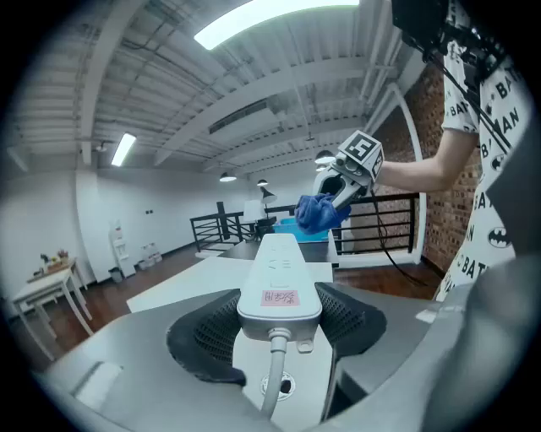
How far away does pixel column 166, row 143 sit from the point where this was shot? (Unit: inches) 89.1 in
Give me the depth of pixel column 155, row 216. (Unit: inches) 112.2 in
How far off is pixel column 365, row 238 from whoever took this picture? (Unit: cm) 163.5 cm
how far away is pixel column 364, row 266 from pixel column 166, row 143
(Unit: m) 4.736 m
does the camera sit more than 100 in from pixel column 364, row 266 Nope
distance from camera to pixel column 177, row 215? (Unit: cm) 350.6 cm
